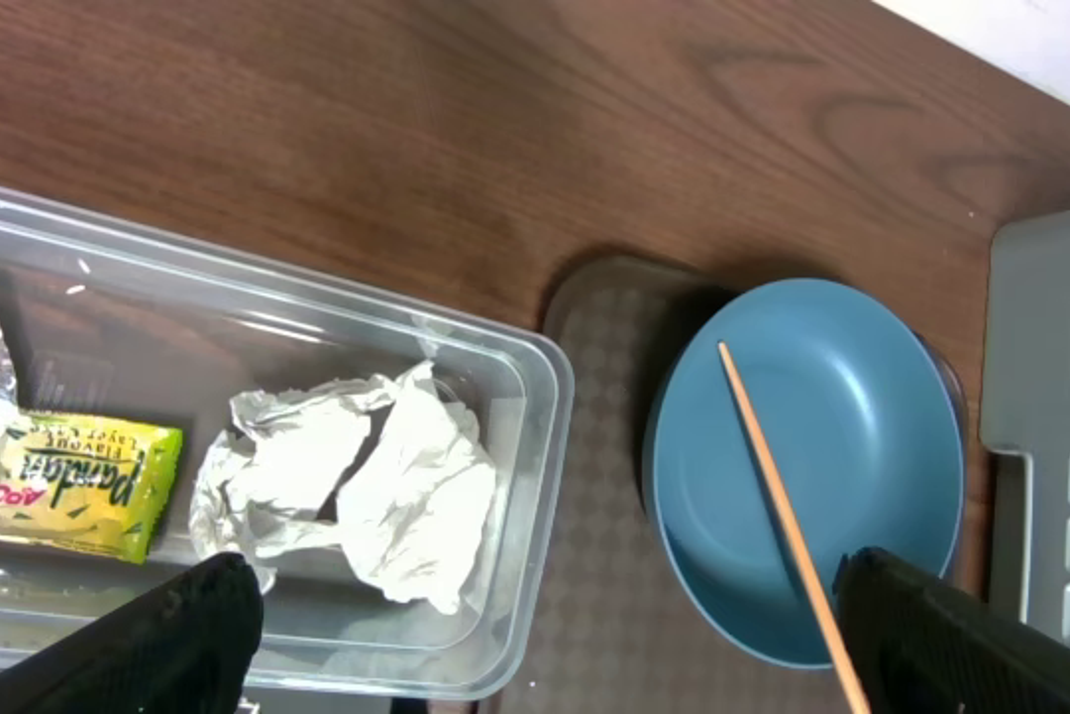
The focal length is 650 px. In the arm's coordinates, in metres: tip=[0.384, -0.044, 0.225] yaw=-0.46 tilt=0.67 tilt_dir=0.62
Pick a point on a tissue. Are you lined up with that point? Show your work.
Tissue: pixel (383, 486)
Where the gripper would land if it went straight down: (381, 488)
Offset right in the picture ≈ 0.000 m
Offset up in the picture ≈ 0.001 m
Picture right, in the arm's axes = (cos(yaw), sin(yaw)) = (cos(-0.46), sin(-0.46)) = (0.896, -0.444)
Picture up, in the arm's axes = (-sin(yaw), cos(yaw)) = (0.444, 0.896)
Move = offset right × picture right + offset up × picture up = 0.000 × (0.896, -0.444) + 0.001 × (0.444, 0.896) = (0.000, 0.001) m
New position = tip + move = (0.384, -0.044) + (0.000, 0.001) = (0.384, -0.043) m
Length of the move = √(0.000² + 0.001²) = 0.001 m
Lined up (within 0.02 m)? 0.001 < 0.02, so yes
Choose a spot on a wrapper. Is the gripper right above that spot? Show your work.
Wrapper: pixel (54, 476)
Where the gripper would land if it went straight down: (381, 488)
Offset right in the picture ≈ -0.130 m
Offset up in the picture ≈ 0.005 m
Picture right, in the arm's axes = (cos(yaw), sin(yaw)) = (cos(-0.46), sin(-0.46)) = (0.896, -0.444)
Picture up, in the arm's axes = (-sin(yaw), cos(yaw)) = (0.444, 0.896)
Move = offset right × picture right + offset up × picture up = -0.130 × (0.896, -0.444) + 0.005 × (0.444, 0.896) = (-0.114, 0.062) m
New position = tip + move = (0.384, -0.044) + (-0.114, 0.062) = (0.270, 0.018) m
Length of the move = √((-0.114)² + 0.062²) = 0.130 m
Lined up (within 0.02 m)? 0.130 ≥ 0.02, so no
